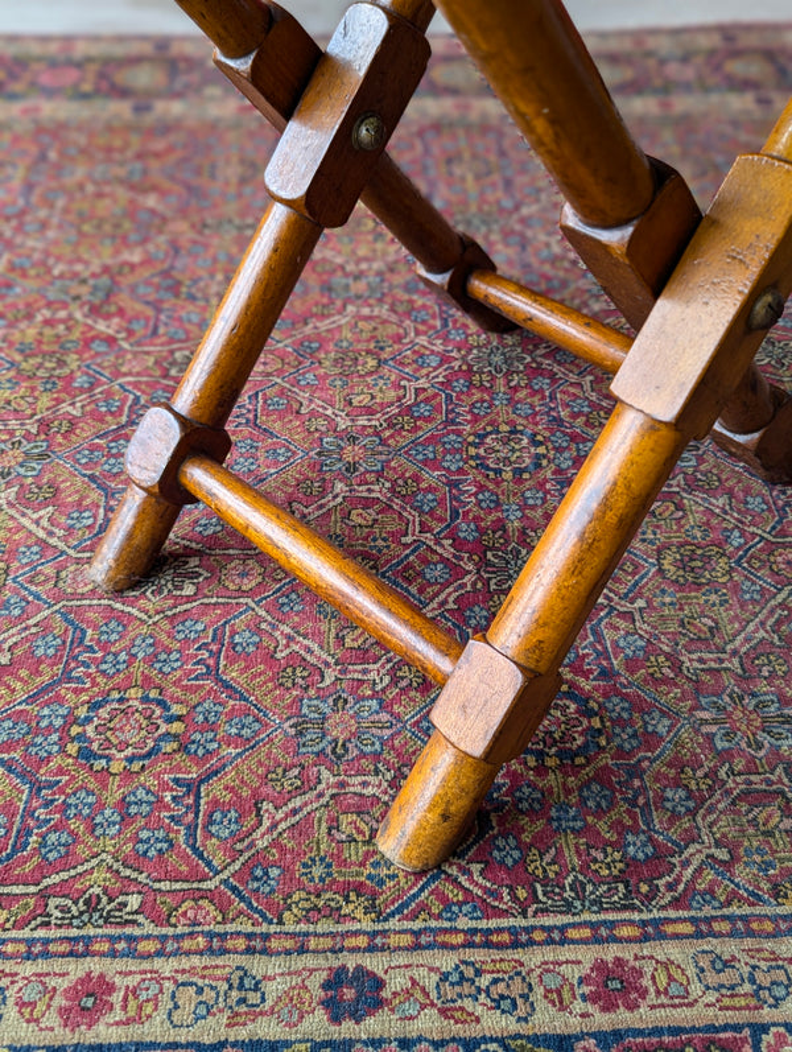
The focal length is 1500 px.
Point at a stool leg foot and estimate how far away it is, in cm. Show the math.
Pixel: (434, 805)
Edges: (399, 866), (466, 754)
Size in the image = sqrt((466 - 399)**2 + (866 - 754)**2) = 131 px
Physical size ~ 6.5 cm
Depth = focal length * physical size / size in the image = 1500 * 6.5 / 131 = 74.4 cm
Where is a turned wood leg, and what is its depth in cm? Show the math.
Pixel: (202, 397)
Edges: (104, 588), (297, 213)
Size in the image = sqrt((297 - 104)**2 + (588 - 213)**2) = 422 px
Physical size ~ 24.6 cm
Depth = focal length * physical size / size in the image = 1500 * 24.6 / 422 = 87.4 cm
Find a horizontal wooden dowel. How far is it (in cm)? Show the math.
Pixel: (325, 568)
Edges: (185, 462), (452, 665)
Size in the image = sqrt((452 - 185)**2 + (665 - 462)**2) = 335 px
Physical size ~ 17.9 cm
Depth = focal length * physical size / size in the image = 1500 * 17.9 / 335 = 80.1 cm
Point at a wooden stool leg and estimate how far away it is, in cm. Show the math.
Pixel: (533, 635)
Edges: (403, 865), (652, 421)
Size in the image = sqrt((652 - 403)**2 + (865 - 421)**2) = 509 px
Physical size ~ 24.3 cm
Depth = focal length * physical size / size in the image = 1500 * 24.3 / 509 = 71.6 cm
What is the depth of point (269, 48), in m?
0.81
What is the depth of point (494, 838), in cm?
76.1
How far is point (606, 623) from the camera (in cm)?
87.1
